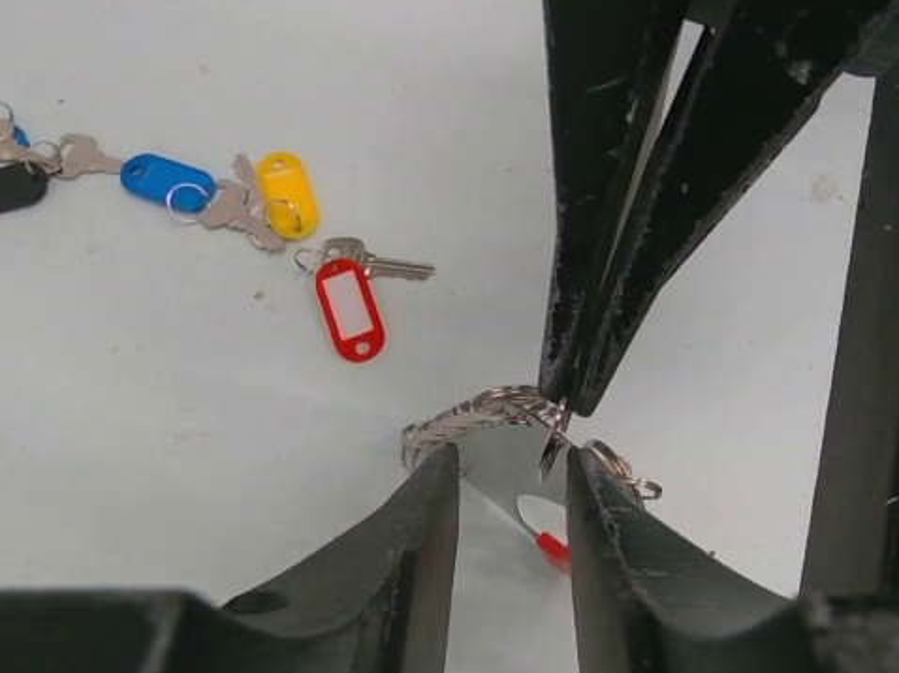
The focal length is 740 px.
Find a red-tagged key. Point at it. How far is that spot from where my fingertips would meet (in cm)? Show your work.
Where the fingertips would meet: at (508, 463), depth ≈ 14.9 cm
Red-tagged key: at (343, 286), depth ≈ 31.9 cm
Forward = object depth - fingertip depth = 31.9 - 14.9 = 17.0 cm
Right of the fingertips ≈ -7.4 cm
Down from the fingertips ≈ -5.6 cm
Distance = sqrt(forward^2 + right^2 + down^2) = sqrt(17.0^2 + (-7.4)^2 + (-5.6)^2) = 19.4 cm
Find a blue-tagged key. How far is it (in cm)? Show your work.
Position in the image: (155, 177)
Edge pixels: (160, 203), (174, 160)
Apparent size = sqrt((174 - 160)^2 + (203 - 160)^2) = 45 px
Actual size ≈ 2.2 cm
Distance = focal length * actual size / apparent size = 740 * 2.2 / 45 = 36.2 cm
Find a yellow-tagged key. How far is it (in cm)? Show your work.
Position in the image: (292, 209)
Edge pixels: (265, 202), (310, 189)
Apparent size = sqrt((310 - 265)^2 + (202 - 189)^2) = 47 px
Actual size ≈ 2.1 cm
Distance = focal length * actual size / apparent size = 740 * 2.1 / 47 = 33.1 cm
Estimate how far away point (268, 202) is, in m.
0.332
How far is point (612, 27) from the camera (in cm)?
9.4
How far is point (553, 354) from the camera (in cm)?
13.3
